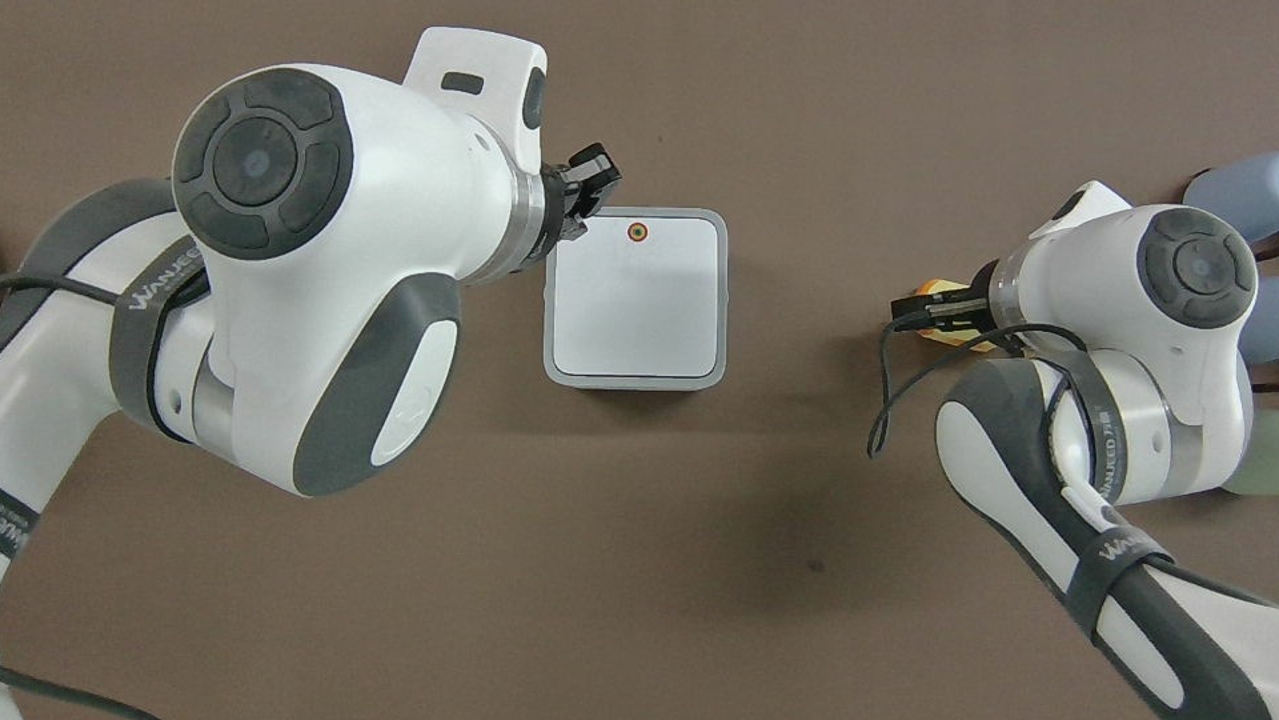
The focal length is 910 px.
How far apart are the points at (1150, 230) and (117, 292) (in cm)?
52.4
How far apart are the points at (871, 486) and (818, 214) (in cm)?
26.6
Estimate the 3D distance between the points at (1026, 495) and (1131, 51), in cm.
61.8
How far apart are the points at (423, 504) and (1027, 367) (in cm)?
55.6
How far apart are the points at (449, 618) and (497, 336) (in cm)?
26.4
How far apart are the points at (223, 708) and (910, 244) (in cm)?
76.6
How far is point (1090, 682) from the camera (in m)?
0.840
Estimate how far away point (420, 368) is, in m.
0.390
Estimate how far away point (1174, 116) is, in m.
0.915
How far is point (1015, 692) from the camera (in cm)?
83.9
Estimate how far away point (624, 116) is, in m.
0.906
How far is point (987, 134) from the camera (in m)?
0.907
